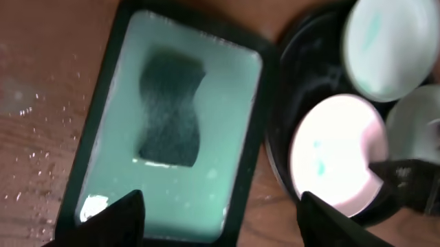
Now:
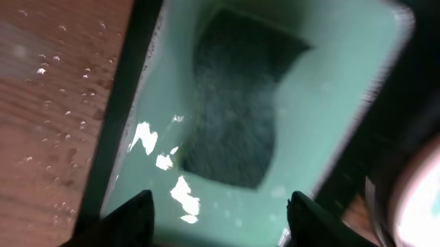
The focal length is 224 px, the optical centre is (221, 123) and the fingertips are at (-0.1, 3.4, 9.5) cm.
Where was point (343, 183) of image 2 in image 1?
[250, 155]
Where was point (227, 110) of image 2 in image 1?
[163, 114]
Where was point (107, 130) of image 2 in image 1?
[83, 142]
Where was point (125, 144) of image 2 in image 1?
[95, 151]
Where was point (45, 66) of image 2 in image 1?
[35, 104]
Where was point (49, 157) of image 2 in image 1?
[32, 172]
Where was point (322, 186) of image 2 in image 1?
[239, 163]
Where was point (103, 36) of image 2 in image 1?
[78, 82]
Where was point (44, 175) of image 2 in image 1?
[26, 189]
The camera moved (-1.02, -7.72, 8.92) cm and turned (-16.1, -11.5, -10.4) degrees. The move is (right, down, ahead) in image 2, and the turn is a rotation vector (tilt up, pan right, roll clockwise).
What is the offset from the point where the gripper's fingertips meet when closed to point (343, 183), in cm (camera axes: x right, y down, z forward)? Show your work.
In image 1: (250, 155)
Lens distortion: small
Without the rotation = (250, 155) rotated by (16.1, 11.5, 10.4) degrees = (297, 101)
Shift in y = 101 − 183 = -82 px
Pixels from centre = 101 − 123 = -22 px
Depth = (focal length × move down − pixels from centre × move ahead) / shift = (224 × (-7.72) − (-22) × 8.92) / (-82) = (-1729.28 − (-196.24)) / (-82) = -1533.04 / (-82) = 18.7 cm
Right of the camera = (x − centre x) × depth / focal length = (343 − 221) × 18.7 / 224 = 10.2 cm
Down from the camera = (y − centre y) × depth / focal length = (183 − 123) × 18.7 / 224 = 5.0 cm
Offset = (right, down, depth) − fingertips = (10.2, 5.0, 18.7) − (-0.1, 3.4, 9.5) = (10.3, 1.6, 9.2) cm
Between the fingers? no
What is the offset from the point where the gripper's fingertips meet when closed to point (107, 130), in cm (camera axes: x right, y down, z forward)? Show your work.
In image 1: (83, 142)
Lens distortion: small
Without the rotation = (83, 142) rotated by (16.1, 11.5, 10.4) degrees = (140, 60)
Shift in y = 60 − 130 = -70 px
Pixels from centre = 60 − 123 = -63 px
Depth = (focal length × move down − pixels from centre × move ahead) / shift = (224 × (-7.72) − (-63) × 8.92) / (-70) = (-1729.28 − (-561.96)) / (-70) = -1167.32 / (-70) = 16.7 cm
Right of the camera = (x − centre x) × depth / focal length = (107 − 221) × 16.7 / 224 = -8.5 cm
Down from the camera = (y − centre y) × depth / focal length = (130 − 123) × 16.7 / 224 = 0.5 cm
Offset = (right, down, depth) − fingertips = (-8.5, 0.5, 16.7) − (-0.1, 3.4, 9.5) = (-8.4, -2.9, 7.2) cm
Between the fingers? no
